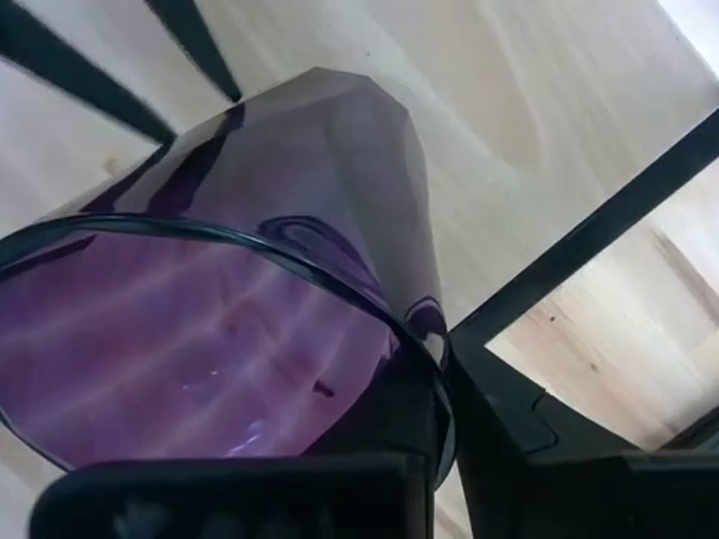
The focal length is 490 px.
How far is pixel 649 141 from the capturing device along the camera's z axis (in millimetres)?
174

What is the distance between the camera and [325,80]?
0.193m

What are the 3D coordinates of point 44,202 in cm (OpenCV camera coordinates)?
(-23.2, -4.9, 38.1)

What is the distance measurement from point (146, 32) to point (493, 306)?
0.173 metres

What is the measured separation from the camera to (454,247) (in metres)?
0.197

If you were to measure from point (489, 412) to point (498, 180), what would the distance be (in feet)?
0.443

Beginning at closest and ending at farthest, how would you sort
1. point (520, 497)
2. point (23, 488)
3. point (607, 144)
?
point (520, 497)
point (607, 144)
point (23, 488)

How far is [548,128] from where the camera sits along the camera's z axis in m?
0.182

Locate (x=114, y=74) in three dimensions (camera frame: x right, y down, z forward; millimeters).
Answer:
(-98, -79, 204)

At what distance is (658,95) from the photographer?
0.172 metres

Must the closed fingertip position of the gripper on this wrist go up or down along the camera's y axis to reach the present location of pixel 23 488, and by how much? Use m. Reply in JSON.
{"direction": "down", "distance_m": 0.166}

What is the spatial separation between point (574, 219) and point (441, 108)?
6.8cm

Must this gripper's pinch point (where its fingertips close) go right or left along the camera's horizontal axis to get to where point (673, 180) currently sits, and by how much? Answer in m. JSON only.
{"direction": "right", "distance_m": 0.087}

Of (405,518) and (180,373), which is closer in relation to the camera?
(405,518)

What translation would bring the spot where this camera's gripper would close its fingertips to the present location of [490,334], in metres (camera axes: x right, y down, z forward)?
(0.028, 0.006, 0.071)

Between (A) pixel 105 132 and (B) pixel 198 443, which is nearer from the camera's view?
(B) pixel 198 443

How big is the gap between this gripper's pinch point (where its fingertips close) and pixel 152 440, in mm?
79

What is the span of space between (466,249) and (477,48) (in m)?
0.077

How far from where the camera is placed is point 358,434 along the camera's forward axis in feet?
0.207

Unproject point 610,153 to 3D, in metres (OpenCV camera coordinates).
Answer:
(0.096, -0.044, 0.177)

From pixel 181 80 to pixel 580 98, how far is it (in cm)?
15.6

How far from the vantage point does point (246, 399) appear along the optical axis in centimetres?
13.7

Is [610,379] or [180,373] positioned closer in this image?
[180,373]

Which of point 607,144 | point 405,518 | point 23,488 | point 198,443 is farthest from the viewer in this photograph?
point 23,488

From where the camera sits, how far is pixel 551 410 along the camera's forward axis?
68mm

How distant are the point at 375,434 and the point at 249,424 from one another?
8.1cm

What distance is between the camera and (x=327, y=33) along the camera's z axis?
0.621 ft
